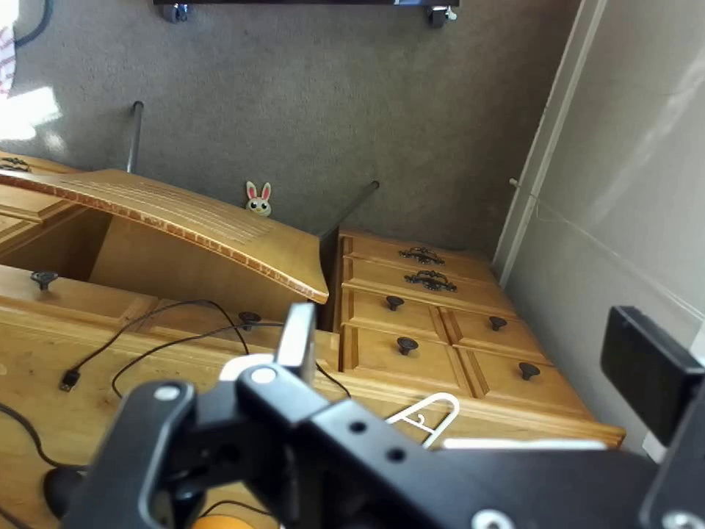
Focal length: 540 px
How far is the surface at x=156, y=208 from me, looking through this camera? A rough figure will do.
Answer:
56 cm
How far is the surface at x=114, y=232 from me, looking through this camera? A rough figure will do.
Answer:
95 cm
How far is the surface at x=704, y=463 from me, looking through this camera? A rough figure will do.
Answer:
8 cm
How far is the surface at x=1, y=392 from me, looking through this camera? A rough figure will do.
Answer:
65 cm
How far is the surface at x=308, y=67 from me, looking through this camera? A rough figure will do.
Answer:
122 cm
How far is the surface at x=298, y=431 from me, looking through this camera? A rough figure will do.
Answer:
9 cm
